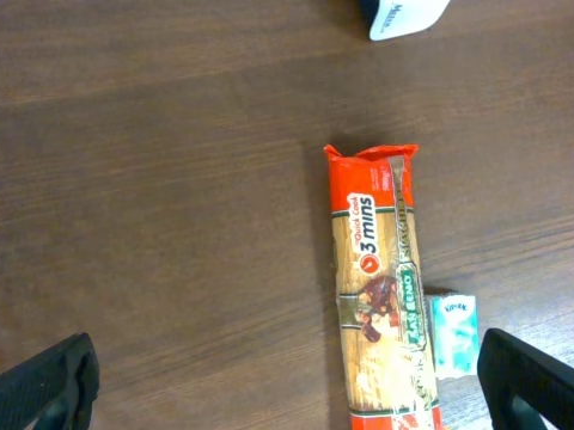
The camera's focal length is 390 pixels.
> Of the spot at pixel <519, 346> and the spot at pixel <411, 399>, which lies nearer to the camera?
the spot at pixel <519, 346>
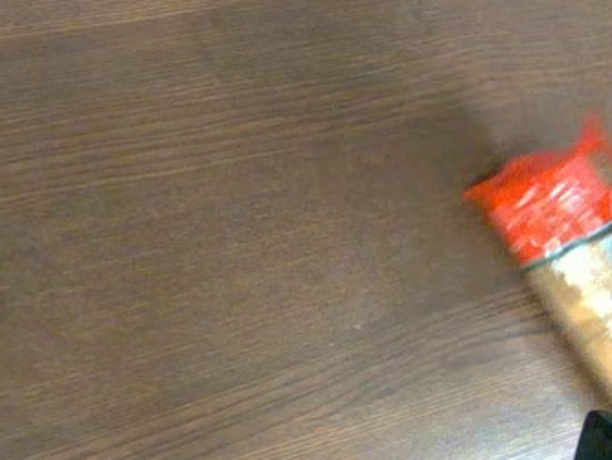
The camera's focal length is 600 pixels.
> Of the spot at pixel <162, 343> and the spot at pixel <555, 50>, which lies nearer to the camera?
the spot at pixel <162, 343>
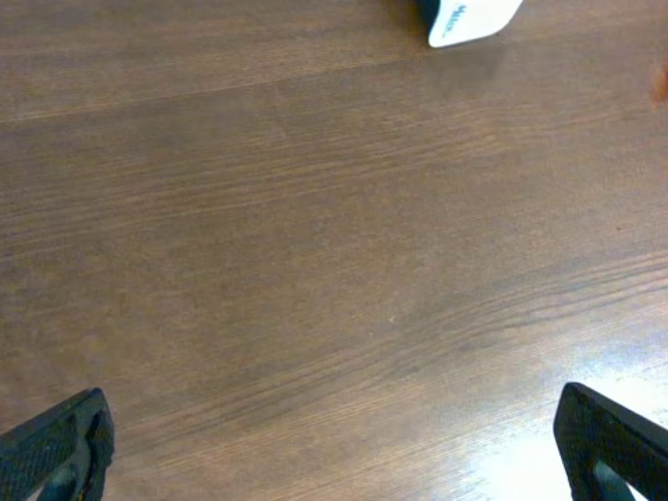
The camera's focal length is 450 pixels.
> Of the spot at pixel <273, 333> and the spot at pixel <53, 462>, which lies nearer to the camera?
the spot at pixel <53, 462>
